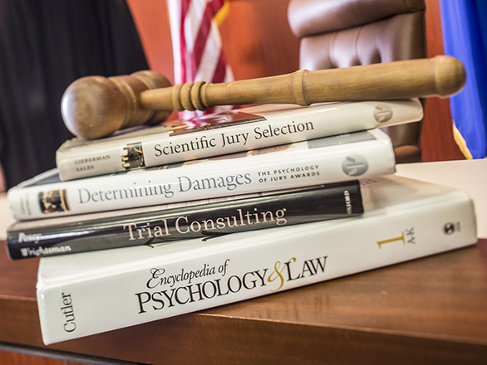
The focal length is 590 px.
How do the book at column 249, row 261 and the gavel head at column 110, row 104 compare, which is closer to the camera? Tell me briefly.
That's the book.
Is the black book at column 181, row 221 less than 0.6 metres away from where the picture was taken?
yes
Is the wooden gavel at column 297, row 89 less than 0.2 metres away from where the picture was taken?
no
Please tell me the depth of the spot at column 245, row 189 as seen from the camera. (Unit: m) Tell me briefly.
It's about 0.35 metres away.
